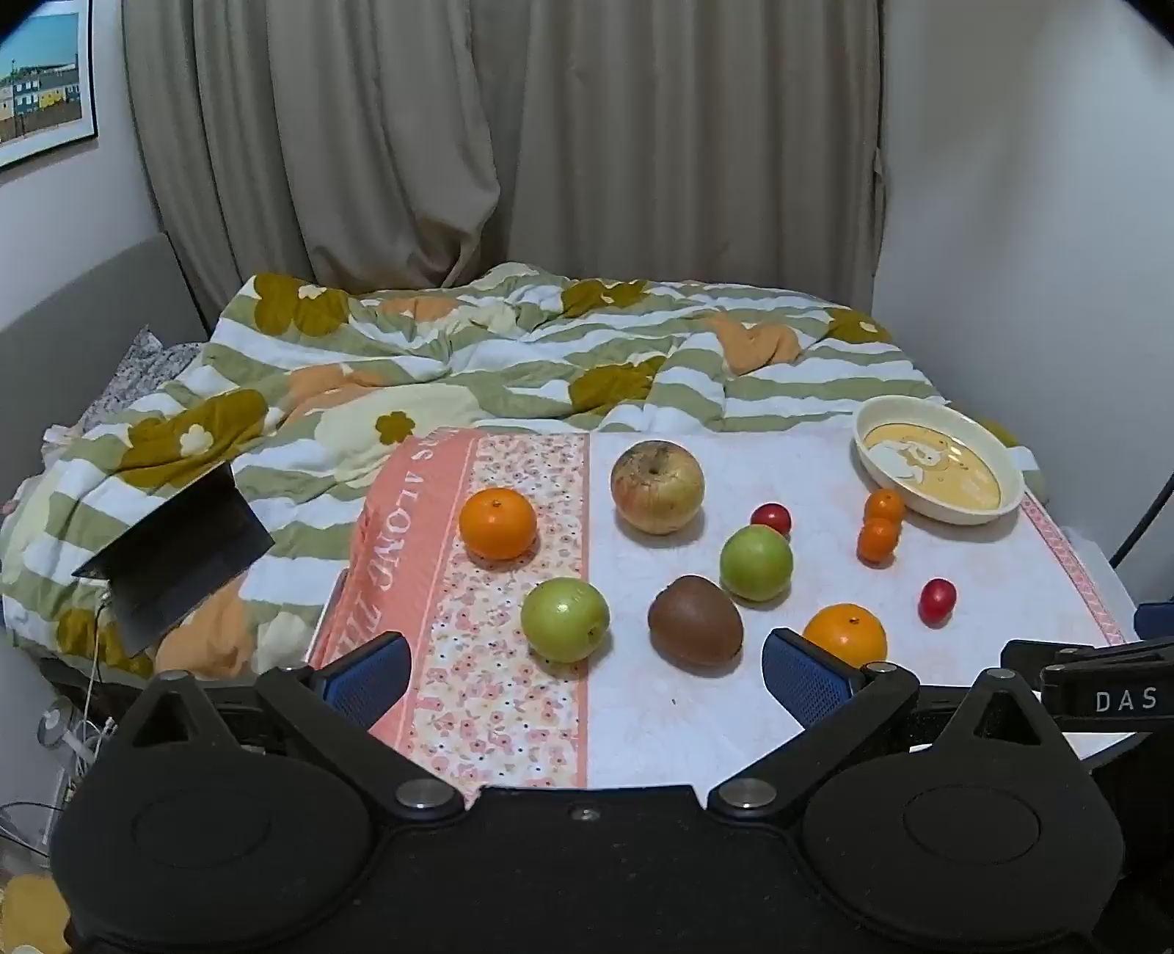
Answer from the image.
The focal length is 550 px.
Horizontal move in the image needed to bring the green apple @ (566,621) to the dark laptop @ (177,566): left.
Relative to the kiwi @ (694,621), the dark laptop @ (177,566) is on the left in the image.
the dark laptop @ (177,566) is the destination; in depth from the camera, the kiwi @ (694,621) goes farther
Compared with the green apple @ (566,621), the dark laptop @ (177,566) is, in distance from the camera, farther.
